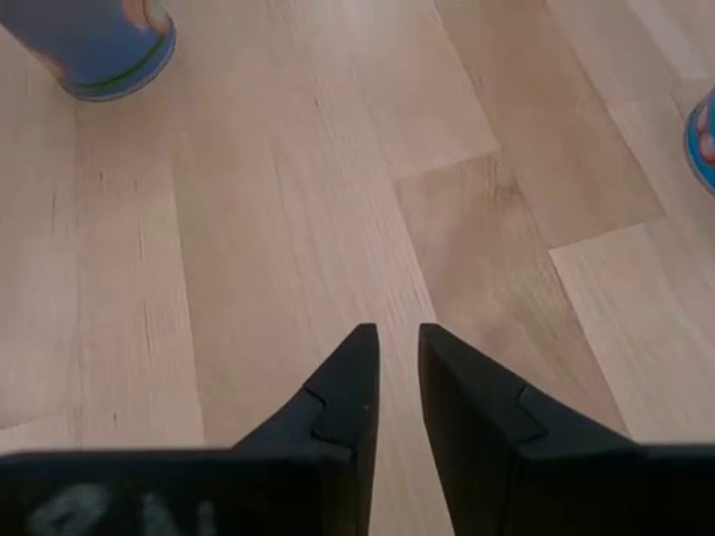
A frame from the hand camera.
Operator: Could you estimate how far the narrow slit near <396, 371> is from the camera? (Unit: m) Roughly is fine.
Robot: Somewhere near 0.17m.
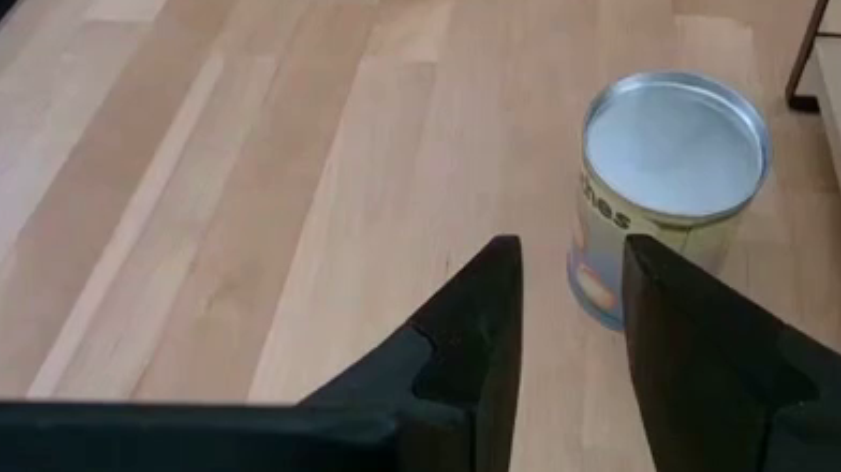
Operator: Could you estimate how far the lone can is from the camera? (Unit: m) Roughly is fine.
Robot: Somewhere near 0.24m.
